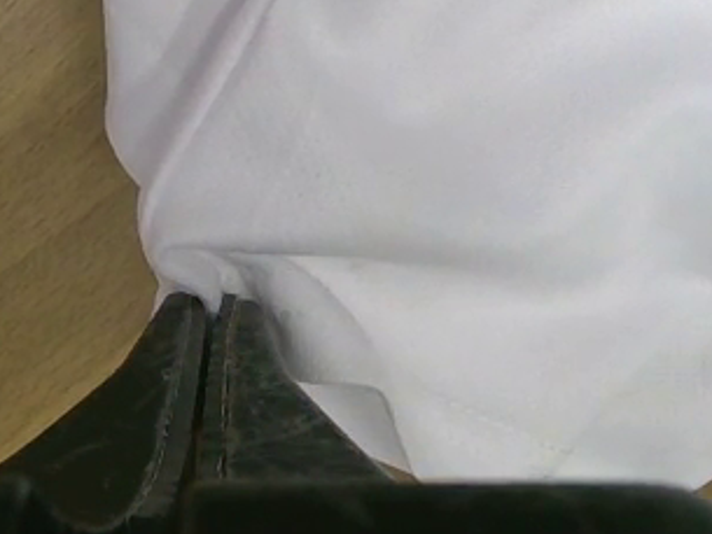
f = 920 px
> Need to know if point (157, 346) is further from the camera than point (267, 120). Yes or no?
no
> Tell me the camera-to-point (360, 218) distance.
0.175m
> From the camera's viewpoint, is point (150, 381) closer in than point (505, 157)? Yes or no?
yes
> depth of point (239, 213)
0.170m
